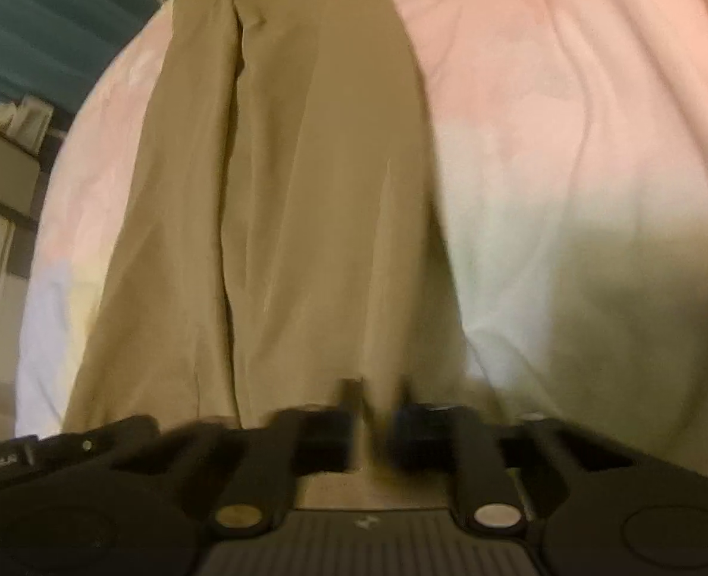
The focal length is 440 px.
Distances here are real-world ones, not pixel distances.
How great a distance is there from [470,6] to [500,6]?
0.018m

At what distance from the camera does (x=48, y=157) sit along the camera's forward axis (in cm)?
139.7

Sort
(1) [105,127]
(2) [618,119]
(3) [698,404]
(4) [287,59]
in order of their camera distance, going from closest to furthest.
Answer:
1. (3) [698,404]
2. (2) [618,119]
3. (4) [287,59]
4. (1) [105,127]

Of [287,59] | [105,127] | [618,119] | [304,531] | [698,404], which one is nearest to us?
[304,531]

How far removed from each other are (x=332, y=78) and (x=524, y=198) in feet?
0.361

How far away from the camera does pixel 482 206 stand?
0.509ft

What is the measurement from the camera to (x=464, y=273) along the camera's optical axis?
0.153 metres

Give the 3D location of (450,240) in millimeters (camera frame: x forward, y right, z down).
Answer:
(157, 35, -17)

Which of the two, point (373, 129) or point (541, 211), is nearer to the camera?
point (541, 211)

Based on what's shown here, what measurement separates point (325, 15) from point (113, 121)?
1.331ft

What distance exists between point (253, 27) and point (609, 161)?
0.815ft

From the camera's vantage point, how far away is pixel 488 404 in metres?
0.140

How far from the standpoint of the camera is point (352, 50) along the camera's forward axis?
0.201 meters

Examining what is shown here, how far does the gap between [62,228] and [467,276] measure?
0.583 metres

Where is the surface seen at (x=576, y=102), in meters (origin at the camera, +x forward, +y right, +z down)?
(0.140, 0.082, -0.069)

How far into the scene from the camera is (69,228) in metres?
0.495

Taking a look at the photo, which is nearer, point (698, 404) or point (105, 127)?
point (698, 404)

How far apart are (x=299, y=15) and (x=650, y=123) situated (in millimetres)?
215

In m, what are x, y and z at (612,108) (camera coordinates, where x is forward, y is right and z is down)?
(0.129, 0.092, -0.064)

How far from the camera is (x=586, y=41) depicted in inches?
5.54

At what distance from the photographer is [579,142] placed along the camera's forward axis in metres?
0.137

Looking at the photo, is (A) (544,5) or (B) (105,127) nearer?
(A) (544,5)

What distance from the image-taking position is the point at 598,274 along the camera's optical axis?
0.123 metres
